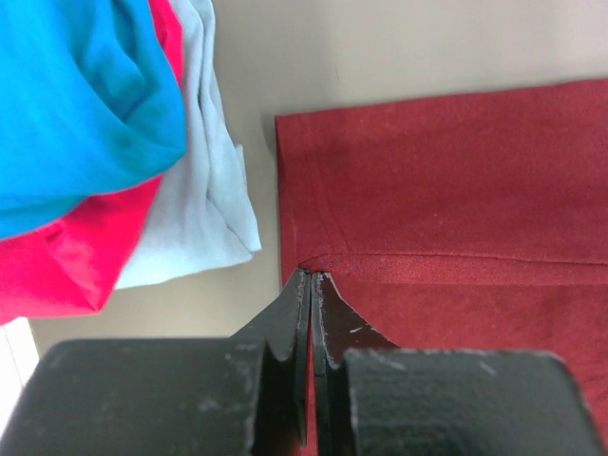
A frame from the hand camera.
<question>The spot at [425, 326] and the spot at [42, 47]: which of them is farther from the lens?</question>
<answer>spot at [425, 326]</answer>
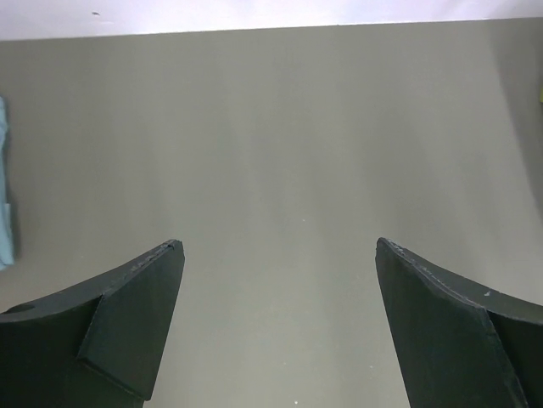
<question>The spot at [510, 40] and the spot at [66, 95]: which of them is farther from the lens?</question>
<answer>spot at [510, 40]</answer>
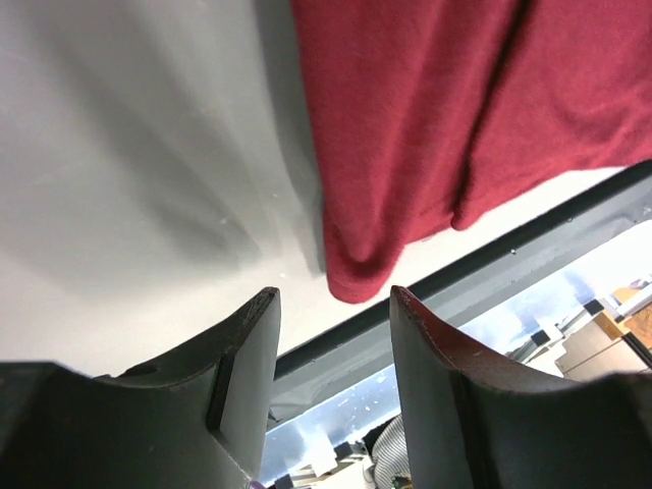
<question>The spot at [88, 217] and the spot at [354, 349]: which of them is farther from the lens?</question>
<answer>spot at [354, 349]</answer>
